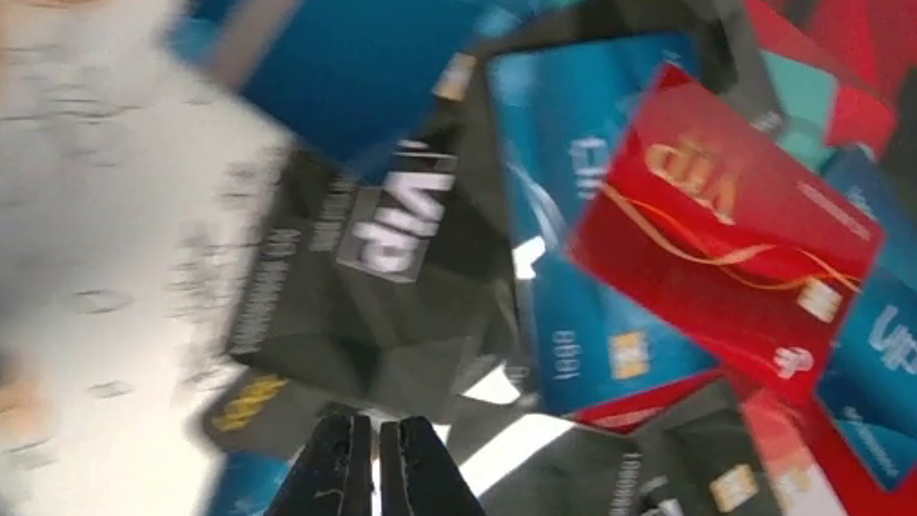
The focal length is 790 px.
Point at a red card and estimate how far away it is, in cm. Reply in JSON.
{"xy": [716, 231], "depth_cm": 19.5}
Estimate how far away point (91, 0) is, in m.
0.157
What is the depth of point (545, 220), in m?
0.182
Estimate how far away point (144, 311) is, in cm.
15.8
